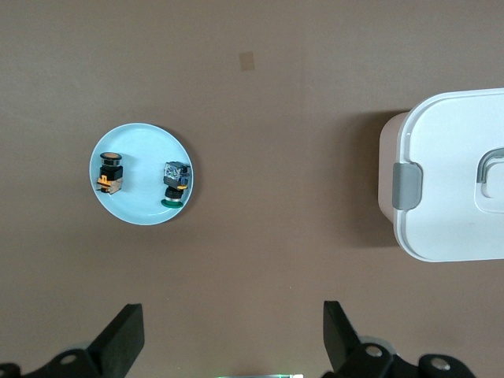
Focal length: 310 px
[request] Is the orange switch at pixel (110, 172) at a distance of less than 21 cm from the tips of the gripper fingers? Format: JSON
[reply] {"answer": false}
